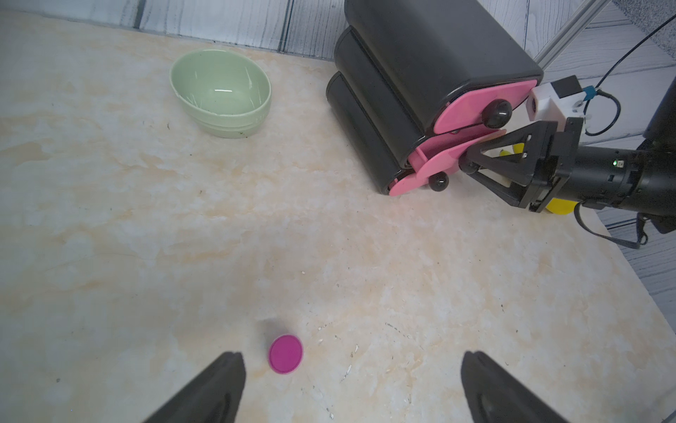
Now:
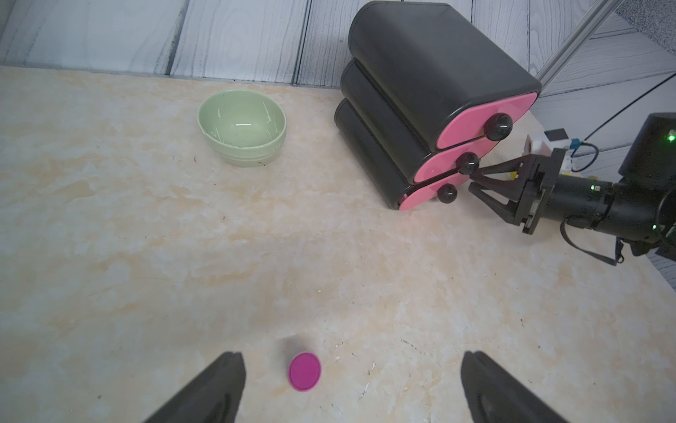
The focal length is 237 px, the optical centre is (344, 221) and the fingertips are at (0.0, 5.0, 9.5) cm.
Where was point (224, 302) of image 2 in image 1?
[200, 281]
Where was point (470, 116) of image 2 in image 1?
[469, 100]
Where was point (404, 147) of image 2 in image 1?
[398, 127]
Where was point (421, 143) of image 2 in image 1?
[416, 124]
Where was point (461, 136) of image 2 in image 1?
[459, 122]
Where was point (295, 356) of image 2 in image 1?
[276, 338]
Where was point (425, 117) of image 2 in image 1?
[422, 96]
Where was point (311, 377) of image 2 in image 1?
[292, 359]
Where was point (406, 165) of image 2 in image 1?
[399, 147]
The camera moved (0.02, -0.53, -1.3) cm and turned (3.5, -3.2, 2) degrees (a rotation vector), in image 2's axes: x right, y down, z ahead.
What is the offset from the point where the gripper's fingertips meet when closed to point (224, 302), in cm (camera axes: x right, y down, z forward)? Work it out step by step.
Match in image 1: (200, 281)
Lens distortion: small
Corrected for the turn = (200, 281) rotated by (-3.5, 3.2, -2) degrees = (218, 299)
Parallax in x = 218 - 224 = -6 px, too small to triangulate
Estimated depth ~ 26.5 cm
Right of the camera ~ -13.6 cm
Down from the camera ~ 8.4 cm
From the fingertips = (right, down, depth) - fingertips = (-13.6, 8.4, 26.5) - (0.0, 5.0, 9.5) = (-13.6, 3.4, 17.0) cm
Would closing now pinch that exact spot? no
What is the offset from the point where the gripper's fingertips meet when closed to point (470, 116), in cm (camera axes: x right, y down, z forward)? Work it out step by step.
Match in image 1: (469, 100)
Lens distortion: small
Corrected for the turn = (469, 100) rotated by (-3.5, 3.2, -2) degrees = (478, 110)
Parallax in x = 478 - 470 = 8 px, too small to triangulate
Estimated depth ~ 25.2 cm
Right of the camera ~ 13.4 cm
Down from the camera ~ -10.5 cm
From the fingertips = (right, down, depth) - fingertips = (13.4, -10.5, 25.2) - (0.0, 5.0, 9.5) = (13.4, -15.5, 15.7) cm
Would closing now pinch that exact spot? no
